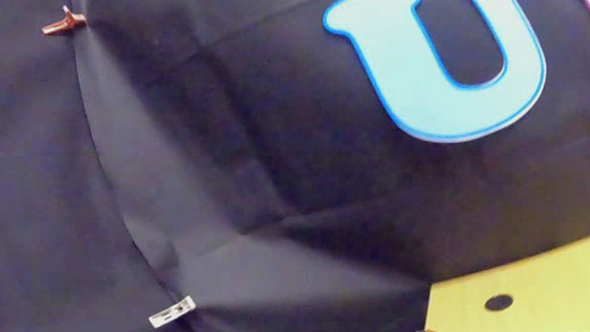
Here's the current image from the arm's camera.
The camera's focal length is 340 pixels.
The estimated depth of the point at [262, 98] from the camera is 54.6 cm.
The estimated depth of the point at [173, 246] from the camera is 57.0 cm.
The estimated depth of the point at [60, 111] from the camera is 57.3 cm.
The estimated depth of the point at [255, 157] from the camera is 58.1 cm.
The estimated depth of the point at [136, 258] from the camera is 56.2 cm.
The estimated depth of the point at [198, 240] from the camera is 57.9 cm.
